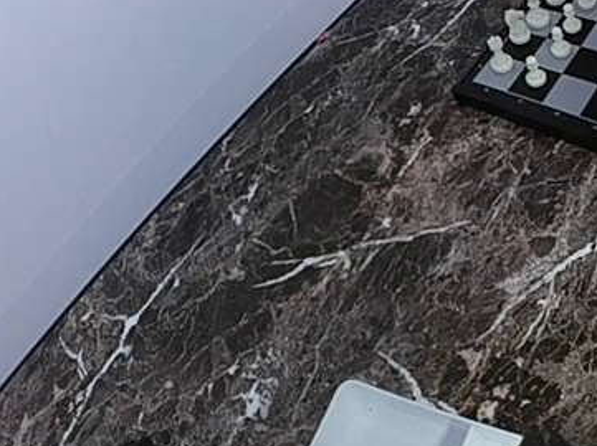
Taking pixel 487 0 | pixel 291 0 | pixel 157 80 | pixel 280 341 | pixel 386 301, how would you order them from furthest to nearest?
1. pixel 291 0
2. pixel 157 80
3. pixel 487 0
4. pixel 280 341
5. pixel 386 301

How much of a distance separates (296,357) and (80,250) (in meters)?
0.292

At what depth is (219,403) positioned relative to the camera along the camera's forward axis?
1.304ft

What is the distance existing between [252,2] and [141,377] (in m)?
0.378

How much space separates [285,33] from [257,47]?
37 mm

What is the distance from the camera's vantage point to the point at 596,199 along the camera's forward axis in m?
0.332

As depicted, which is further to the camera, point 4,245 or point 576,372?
point 4,245

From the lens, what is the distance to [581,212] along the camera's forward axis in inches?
13.13

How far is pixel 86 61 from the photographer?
486mm

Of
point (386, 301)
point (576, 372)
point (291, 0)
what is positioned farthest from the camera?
point (291, 0)

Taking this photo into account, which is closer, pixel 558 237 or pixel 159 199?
pixel 558 237

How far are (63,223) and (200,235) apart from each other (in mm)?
153

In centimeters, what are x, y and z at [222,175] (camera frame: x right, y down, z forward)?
(-7.2, -4.4, 53.5)

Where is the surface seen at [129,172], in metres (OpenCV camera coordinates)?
(-0.172, -0.049, 0.559)

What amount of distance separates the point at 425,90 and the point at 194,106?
24.0 cm

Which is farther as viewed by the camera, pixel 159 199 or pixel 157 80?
pixel 159 199

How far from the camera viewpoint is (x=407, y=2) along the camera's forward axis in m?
0.543

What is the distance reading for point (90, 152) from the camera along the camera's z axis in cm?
52.6

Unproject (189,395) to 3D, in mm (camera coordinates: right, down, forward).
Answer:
(-83, 131, 414)

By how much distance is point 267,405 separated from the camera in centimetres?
37.7

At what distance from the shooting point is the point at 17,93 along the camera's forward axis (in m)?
0.459

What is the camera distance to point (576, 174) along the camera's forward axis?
34.9 centimetres

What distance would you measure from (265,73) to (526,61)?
1.005 ft
